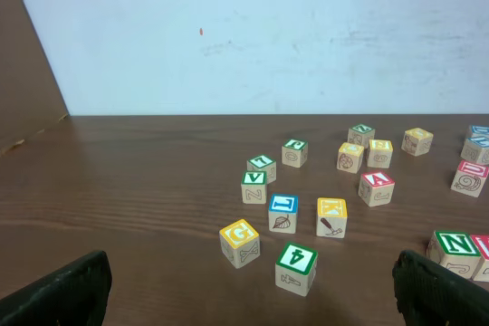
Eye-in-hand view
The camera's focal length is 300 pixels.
Prompt: Can you tell me the distance from the gripper's fingers to the pale wooden cube seen at column 471, row 175? (Unit: cm)
Response: 37 centimeters

Prompt: Is the yellow-faced cube seen at column 417, row 141 within a radius of 80 centimeters around the gripper fingertips? True or false?
Response: True

